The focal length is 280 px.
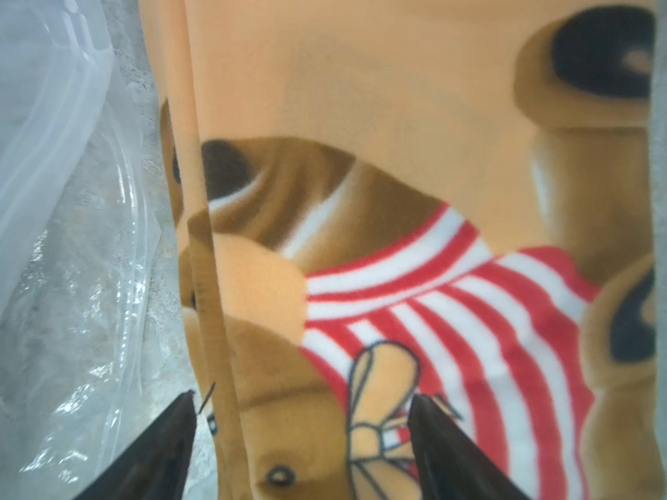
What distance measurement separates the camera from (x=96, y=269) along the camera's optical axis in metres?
0.194

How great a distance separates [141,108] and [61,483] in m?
0.278

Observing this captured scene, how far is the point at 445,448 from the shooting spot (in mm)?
77

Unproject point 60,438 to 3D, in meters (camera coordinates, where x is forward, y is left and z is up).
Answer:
(0.199, 0.212, -0.137)

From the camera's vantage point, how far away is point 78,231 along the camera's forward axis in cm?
19.0

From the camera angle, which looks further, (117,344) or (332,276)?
(117,344)

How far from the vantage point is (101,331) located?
0.198m

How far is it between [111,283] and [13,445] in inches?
5.61

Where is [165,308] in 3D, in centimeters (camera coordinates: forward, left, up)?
(20.4, 13.0, -4.2)

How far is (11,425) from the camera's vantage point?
7.59 inches

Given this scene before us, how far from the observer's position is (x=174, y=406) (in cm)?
8.0

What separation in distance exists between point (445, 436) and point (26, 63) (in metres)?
0.320

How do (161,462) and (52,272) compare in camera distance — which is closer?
(161,462)

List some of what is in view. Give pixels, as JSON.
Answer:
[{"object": "orange blanket", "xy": [402, 173]}]

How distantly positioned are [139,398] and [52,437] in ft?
0.238

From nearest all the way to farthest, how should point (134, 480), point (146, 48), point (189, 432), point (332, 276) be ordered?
point (134, 480) → point (189, 432) → point (332, 276) → point (146, 48)

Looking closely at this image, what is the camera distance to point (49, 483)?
0.655 ft

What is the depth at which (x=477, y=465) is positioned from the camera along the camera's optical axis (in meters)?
0.069
